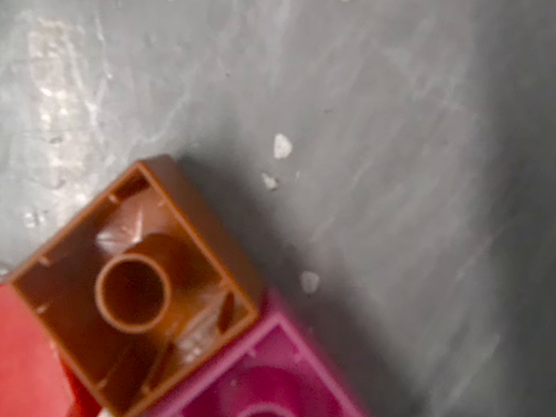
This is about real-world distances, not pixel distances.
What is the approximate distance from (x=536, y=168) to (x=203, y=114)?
0.068 metres

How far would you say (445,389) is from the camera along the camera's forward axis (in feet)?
0.375

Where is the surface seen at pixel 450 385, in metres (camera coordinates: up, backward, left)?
(-0.035, -0.114, -0.036)

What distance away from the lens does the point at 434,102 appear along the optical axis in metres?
0.105

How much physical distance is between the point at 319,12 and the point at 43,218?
7.1 cm

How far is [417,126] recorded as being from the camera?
4.16 inches

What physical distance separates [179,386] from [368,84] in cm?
6.5

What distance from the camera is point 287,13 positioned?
0.101m

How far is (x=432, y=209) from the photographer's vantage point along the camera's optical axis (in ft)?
0.356

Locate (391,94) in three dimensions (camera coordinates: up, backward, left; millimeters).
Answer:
(22, -105, -22)

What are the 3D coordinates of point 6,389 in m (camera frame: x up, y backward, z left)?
(-0.033, -0.094, 0.053)

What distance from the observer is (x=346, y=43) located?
0.103 metres

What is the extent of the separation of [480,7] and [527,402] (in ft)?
0.254

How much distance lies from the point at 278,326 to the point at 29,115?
0.067 meters

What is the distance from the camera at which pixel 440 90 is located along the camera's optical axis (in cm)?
10.5

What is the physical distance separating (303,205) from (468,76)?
0.132 ft

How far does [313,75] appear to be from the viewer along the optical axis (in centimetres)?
10.3

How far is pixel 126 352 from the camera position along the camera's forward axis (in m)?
0.093

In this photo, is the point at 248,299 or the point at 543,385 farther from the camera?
the point at 543,385
